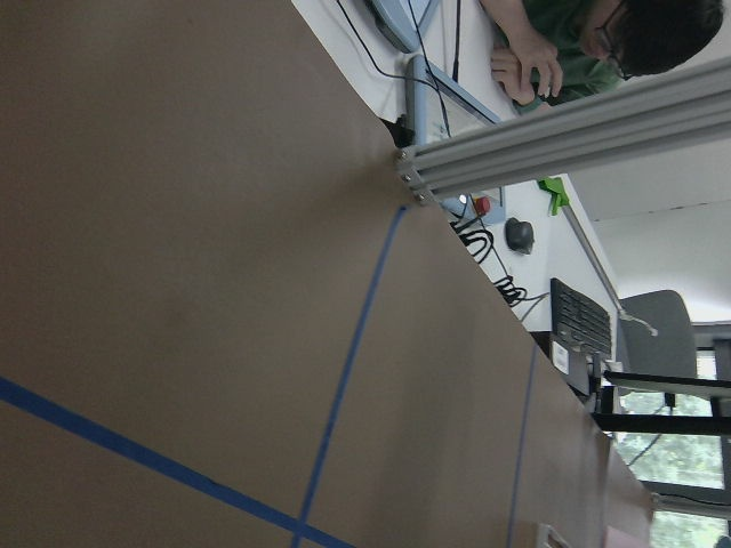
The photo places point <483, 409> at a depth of 710 mm.
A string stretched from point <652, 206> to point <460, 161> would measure 1997 mm.
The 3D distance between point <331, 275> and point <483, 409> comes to 334 mm.
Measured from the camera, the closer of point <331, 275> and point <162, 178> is point <162, 178>.
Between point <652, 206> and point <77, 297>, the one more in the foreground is point <77, 297>.
